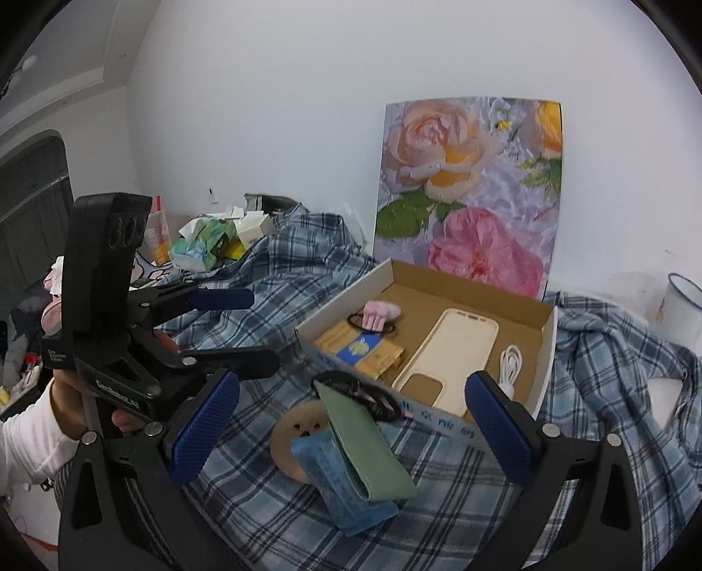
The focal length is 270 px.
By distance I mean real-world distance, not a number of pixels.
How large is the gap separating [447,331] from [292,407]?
19.0cm

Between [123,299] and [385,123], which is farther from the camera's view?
[385,123]

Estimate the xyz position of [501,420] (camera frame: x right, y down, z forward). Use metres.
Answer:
(0.050, 0.042, 0.072)

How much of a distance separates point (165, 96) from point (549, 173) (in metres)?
1.719

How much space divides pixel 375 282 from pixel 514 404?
0.301 m

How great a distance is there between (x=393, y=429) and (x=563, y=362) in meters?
0.204

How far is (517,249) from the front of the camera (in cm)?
31.2

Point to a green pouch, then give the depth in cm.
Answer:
[369,448], 16.2 cm

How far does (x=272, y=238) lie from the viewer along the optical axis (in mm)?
466

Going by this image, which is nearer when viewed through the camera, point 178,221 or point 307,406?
point 307,406

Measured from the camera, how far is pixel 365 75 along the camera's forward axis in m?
0.409

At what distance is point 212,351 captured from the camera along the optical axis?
12.2 centimetres

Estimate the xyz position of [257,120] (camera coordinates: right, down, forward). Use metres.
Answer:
(-0.270, -0.506, 0.638)

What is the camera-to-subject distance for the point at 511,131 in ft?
0.899

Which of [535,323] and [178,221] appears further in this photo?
[178,221]

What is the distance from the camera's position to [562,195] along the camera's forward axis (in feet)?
1.012

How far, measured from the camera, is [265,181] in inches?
29.00

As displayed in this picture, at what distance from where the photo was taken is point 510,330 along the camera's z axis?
0.917ft
